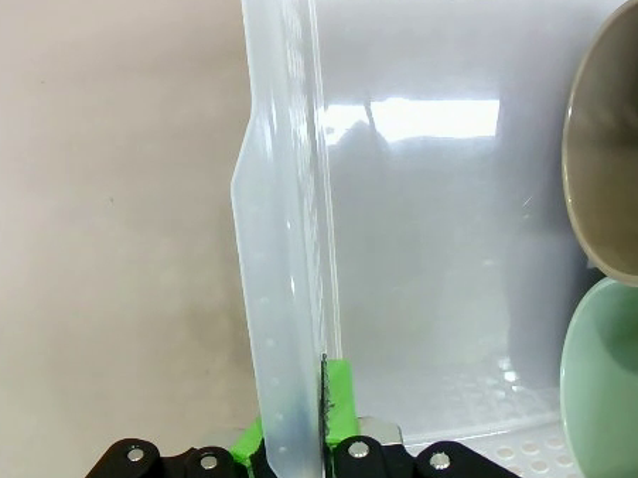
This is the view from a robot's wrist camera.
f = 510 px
I'd like the distance from the camera to the mint cup at (x=635, y=416). In inches, please. Number only. 6.4
Compared to point (x=125, y=45), how much farther from the lens is point (x=9, y=296)? In inches, please. Number only. 1.0
Distance from point (x=536, y=153) to the mint cup at (x=635, y=416)? In inches, please. Number only. 4.3
Depth estimate for point (x=341, y=12), please. In inches, please. Number only. 6.4
From the camera, how far is point (x=536, y=153)? In inches, please. Number only. 6.9
How far off is point (x=548, y=348) from whoever took this picture? In inches, please. Number only. 7.8
How much distance separates the camera from point (x=549, y=301)? In inches, please. Number only. 7.6
